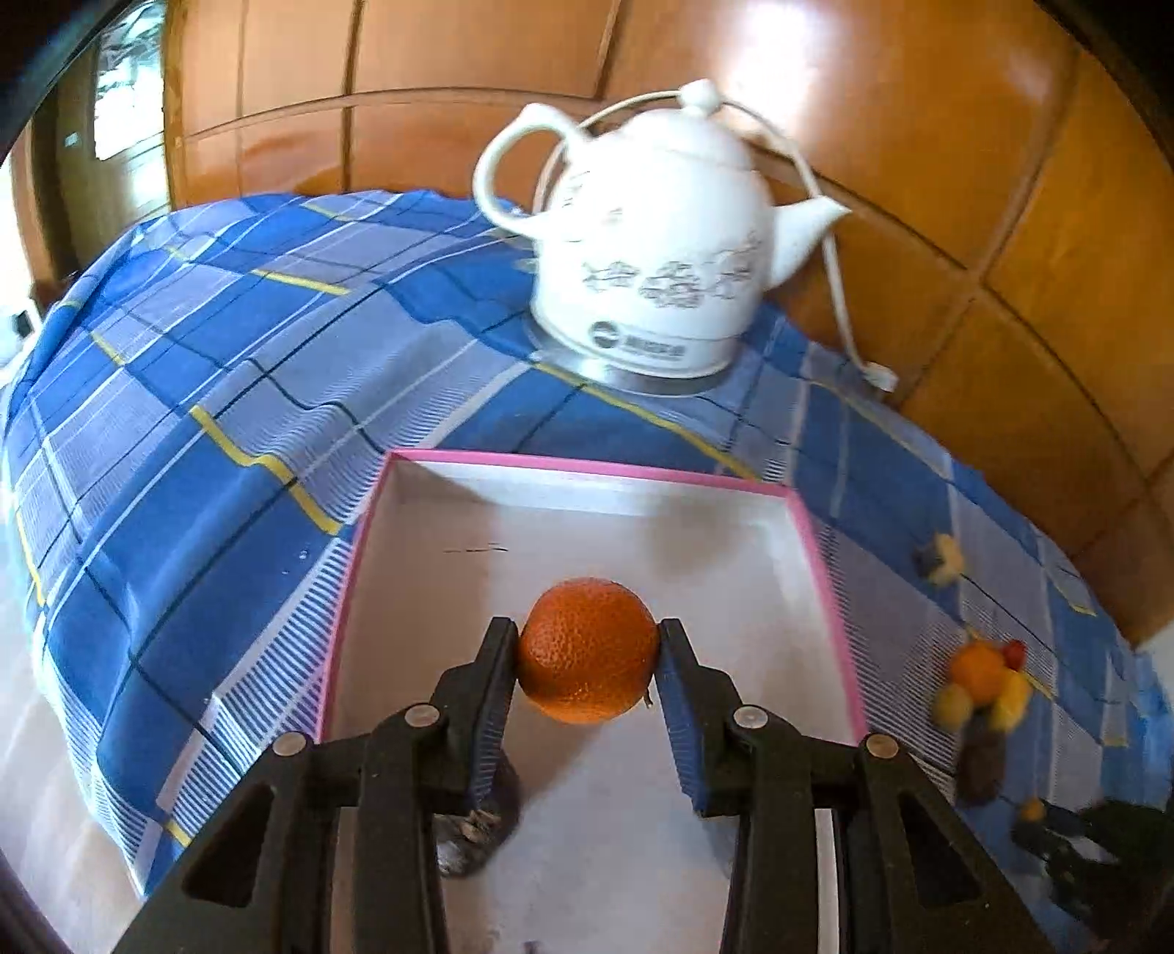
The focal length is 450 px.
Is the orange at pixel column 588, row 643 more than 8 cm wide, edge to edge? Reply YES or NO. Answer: NO
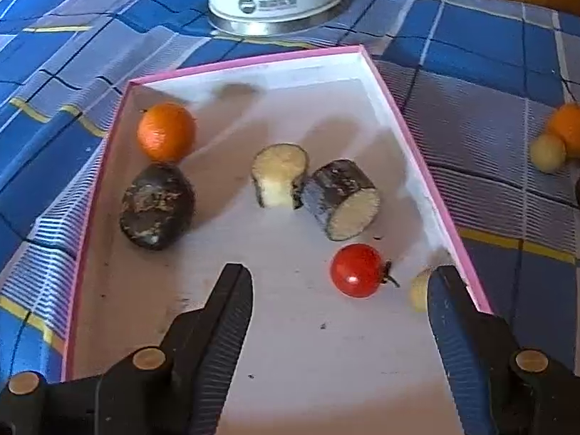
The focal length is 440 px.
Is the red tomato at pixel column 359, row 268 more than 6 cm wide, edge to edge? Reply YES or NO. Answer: NO
